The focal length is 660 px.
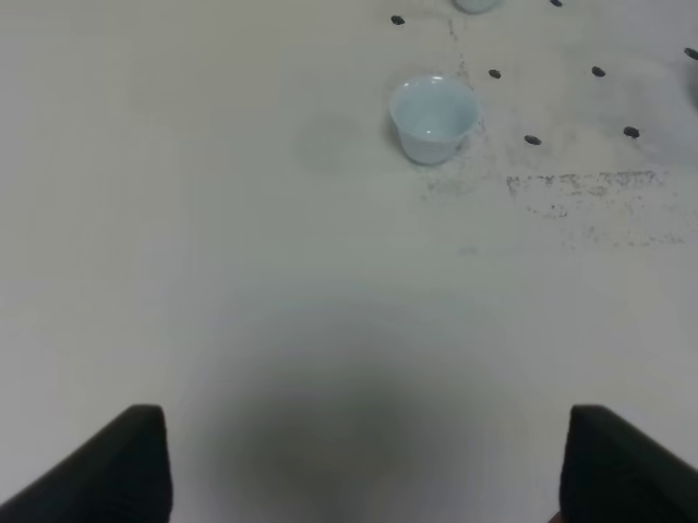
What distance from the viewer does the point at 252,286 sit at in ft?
1.297

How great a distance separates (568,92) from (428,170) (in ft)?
0.431

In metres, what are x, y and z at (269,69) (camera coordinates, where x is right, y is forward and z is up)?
(-0.058, 0.497, 0.141)

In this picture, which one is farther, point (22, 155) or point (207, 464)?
point (22, 155)

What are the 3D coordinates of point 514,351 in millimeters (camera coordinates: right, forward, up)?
(94, 375, -53)

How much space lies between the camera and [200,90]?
483mm

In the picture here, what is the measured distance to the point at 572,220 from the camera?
1.395 ft

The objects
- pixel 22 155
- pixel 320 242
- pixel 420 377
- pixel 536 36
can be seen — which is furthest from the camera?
pixel 536 36

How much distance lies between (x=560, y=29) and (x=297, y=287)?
30.8 centimetres

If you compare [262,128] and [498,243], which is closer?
[498,243]

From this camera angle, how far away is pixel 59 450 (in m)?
0.337

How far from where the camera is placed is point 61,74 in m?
0.488

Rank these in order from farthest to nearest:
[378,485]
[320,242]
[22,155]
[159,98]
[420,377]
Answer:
[159,98] > [22,155] > [320,242] > [420,377] > [378,485]

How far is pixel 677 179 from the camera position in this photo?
0.444 metres

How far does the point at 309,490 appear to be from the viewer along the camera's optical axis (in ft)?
1.087

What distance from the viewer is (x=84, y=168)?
17.32 inches

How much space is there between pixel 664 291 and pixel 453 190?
0.141 m

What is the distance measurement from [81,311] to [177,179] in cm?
10.7

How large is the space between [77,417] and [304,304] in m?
0.134

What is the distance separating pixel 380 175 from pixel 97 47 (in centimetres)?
24.3

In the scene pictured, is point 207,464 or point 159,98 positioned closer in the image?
point 207,464

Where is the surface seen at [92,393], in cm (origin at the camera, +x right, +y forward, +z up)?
(-13.5, 35.4, -7.2)

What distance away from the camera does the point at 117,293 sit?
389 millimetres
